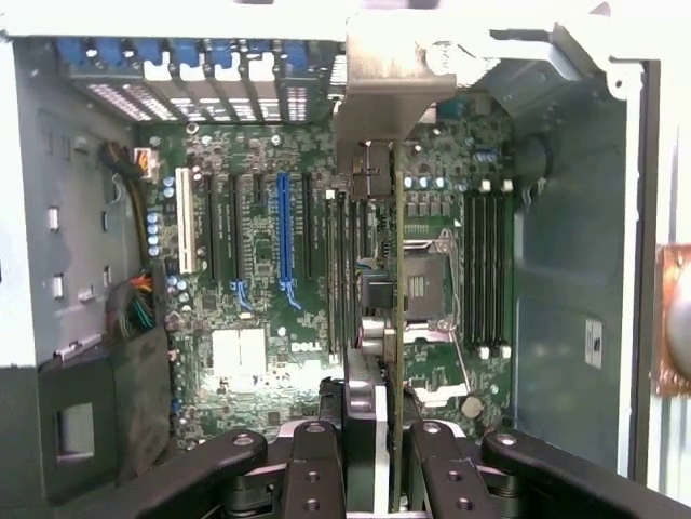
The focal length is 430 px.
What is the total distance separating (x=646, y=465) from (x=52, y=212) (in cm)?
37.3

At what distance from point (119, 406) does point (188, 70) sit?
205 mm

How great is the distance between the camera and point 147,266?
13.89 inches

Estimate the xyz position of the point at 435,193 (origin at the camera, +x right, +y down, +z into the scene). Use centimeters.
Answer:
(8.1, -6.3, 37.7)

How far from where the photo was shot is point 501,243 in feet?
1.26

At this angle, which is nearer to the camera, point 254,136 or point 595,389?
point 595,389

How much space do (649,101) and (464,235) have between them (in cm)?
17.2

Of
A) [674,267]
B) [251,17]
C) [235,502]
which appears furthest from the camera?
[674,267]

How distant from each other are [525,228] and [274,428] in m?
0.28

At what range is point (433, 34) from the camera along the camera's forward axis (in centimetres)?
22.0

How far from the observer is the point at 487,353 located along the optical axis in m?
0.37

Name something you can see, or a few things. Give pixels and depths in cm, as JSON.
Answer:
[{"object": "mobo", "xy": [259, 325], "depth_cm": 36.8}]

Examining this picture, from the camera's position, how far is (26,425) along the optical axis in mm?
214

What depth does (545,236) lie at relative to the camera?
0.34 m

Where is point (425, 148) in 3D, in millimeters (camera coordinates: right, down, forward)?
(72, -102, 374)

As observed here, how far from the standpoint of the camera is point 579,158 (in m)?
0.29

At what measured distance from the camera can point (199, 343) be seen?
0.36 m

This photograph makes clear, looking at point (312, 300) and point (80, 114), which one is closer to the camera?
point (80, 114)
